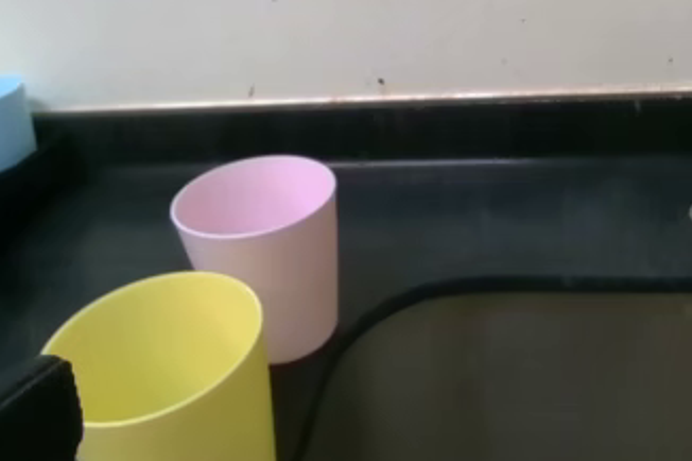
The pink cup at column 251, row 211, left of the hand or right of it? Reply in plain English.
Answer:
The side of the gripper that the pink cup at column 251, row 211 is on is the left.
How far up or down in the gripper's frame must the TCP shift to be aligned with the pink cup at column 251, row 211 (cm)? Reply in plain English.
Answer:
The TCP, moving up or down in the gripper's frame to center on the pink cup at column 251, row 211, needs to go 11 centimetres down.
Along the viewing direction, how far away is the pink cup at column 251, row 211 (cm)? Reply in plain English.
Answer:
The range from the camera to the pink cup at column 251, row 211 is 35 centimetres.
